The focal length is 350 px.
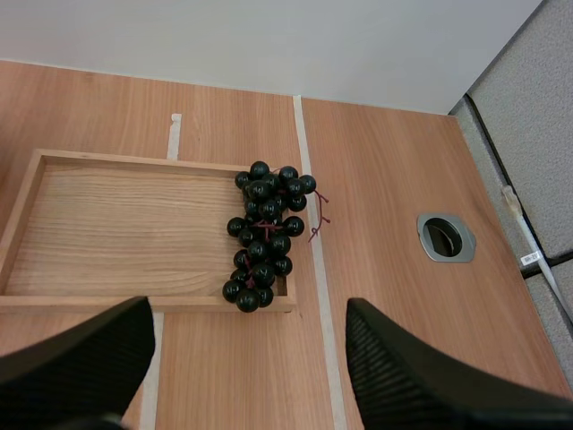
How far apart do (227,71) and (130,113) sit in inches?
5.36

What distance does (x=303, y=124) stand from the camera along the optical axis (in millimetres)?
483

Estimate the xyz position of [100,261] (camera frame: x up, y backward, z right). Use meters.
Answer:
(-0.041, -0.329, -0.179)

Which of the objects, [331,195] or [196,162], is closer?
[196,162]

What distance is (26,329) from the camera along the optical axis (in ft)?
0.96

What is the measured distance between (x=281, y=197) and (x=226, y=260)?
0.09 metres

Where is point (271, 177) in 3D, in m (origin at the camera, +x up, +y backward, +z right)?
(0.040, -0.350, -0.018)

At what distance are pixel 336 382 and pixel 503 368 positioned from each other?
7.64 inches

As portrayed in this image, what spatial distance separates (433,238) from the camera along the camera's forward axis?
43.9 centimetres

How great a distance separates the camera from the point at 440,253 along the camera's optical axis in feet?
1.41

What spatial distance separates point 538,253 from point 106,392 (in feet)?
1.59

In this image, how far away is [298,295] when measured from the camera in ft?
1.19

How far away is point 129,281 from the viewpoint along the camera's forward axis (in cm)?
32.6

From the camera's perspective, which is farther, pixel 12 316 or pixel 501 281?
pixel 501 281

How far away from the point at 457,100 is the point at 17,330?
2.017 ft

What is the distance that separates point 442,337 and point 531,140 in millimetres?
278

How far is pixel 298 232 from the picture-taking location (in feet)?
1.12

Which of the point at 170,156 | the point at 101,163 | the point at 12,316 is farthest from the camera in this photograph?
the point at 170,156

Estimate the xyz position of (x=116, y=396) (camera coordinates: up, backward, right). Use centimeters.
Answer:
(-4.8, -9.2, -4.6)

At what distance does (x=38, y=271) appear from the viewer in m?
0.31

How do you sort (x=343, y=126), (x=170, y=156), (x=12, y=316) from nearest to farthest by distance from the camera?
1. (x=12, y=316)
2. (x=170, y=156)
3. (x=343, y=126)

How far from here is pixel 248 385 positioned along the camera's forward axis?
12.18 inches

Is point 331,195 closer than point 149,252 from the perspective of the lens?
No
